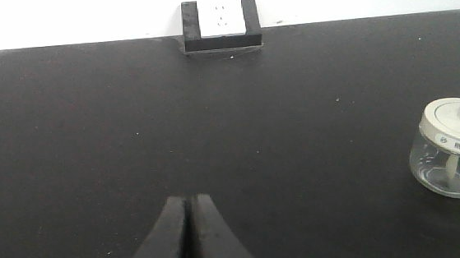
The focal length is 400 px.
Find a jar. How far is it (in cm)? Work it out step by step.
Location: (435, 152)
Edge pixels: (434, 100), (434, 191)
Apparent span = 191 - 100 = 91 px
True span ≈ 9.3 cm
Depth = focal length · true span / apparent span = 400 · 9.3 / 91 = 40.9 cm
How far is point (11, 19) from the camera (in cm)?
79.0
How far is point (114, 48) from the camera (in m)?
0.798
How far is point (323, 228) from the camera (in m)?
0.395
